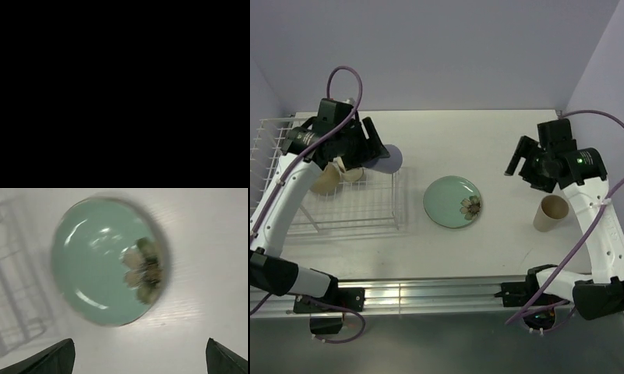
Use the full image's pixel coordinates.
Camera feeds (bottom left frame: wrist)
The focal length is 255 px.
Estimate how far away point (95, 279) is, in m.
0.43
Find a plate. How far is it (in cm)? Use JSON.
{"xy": [107, 260], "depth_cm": 41.0}
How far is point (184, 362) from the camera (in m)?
0.43
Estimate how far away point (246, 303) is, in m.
0.36
